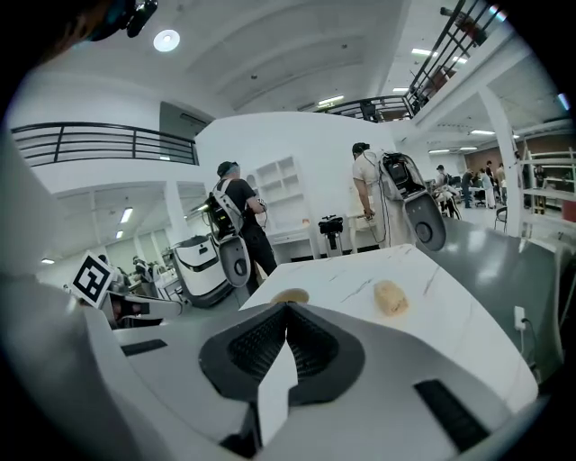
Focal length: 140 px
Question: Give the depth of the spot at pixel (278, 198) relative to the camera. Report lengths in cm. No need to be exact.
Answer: 231

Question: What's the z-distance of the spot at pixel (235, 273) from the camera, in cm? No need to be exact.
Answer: 126

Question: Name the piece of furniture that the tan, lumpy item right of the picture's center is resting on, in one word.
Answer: Table

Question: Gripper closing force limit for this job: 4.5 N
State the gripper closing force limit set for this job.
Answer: The gripper closing force limit is 4.5 N.

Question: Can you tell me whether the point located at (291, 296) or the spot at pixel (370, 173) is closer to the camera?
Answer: point located at (291, 296)

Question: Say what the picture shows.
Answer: The picture shows a gripper's view of a marble-patterned table in a large white room, where two people wearing backpack-like gear stand near the far wall.

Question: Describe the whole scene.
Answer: A wide-angle view looks past a gripper toward a white, marble-patterned table with a tan, lumpy item on it. Beyond it, two people in caps wearing backpack-like gear stand near white shelves and a pale wall. The large, bright room has upper-level railings, ceiling lights and more people working in the background.

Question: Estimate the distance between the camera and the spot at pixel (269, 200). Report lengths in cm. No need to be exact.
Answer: 238

